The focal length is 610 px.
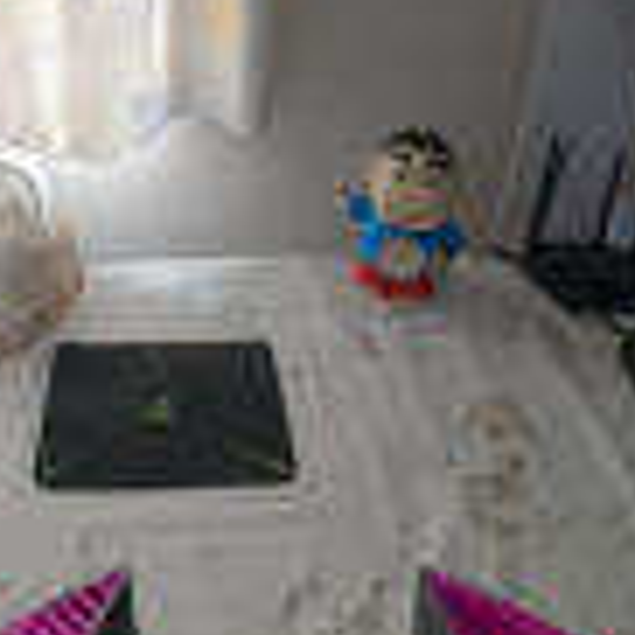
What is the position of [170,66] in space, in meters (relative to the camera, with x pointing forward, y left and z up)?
(0.832, 0.211, 0.374)

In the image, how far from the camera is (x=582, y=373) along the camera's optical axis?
75.1 centimetres

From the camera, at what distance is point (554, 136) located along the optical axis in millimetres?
808

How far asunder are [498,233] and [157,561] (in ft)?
3.023

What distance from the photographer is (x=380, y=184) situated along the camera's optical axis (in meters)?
0.727

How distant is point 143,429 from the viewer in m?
0.580

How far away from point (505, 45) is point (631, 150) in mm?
363

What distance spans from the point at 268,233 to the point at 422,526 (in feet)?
2.214

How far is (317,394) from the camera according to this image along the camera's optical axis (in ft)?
2.151

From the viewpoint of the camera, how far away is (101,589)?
12.7 centimetres

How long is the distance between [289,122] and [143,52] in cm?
29.0

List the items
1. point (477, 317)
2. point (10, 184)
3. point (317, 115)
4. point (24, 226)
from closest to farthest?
point (24, 226), point (477, 317), point (10, 184), point (317, 115)

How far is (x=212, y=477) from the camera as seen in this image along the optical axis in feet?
1.796

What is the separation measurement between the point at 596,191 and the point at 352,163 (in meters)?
0.515

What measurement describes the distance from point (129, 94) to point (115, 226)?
0.991ft

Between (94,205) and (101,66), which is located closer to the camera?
(101,66)

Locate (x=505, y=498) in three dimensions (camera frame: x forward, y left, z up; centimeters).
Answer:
(57.5, -19.1, -18.0)

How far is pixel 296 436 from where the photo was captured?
0.605 metres

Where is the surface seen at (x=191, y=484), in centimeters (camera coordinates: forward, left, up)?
(53.7, 11.4, -15.3)

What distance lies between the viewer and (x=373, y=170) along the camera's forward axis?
73.7 centimetres

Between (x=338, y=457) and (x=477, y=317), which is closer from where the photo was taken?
(x=338, y=457)

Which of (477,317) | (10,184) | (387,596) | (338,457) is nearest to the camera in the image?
(387,596)

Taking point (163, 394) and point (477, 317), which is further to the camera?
point (477, 317)
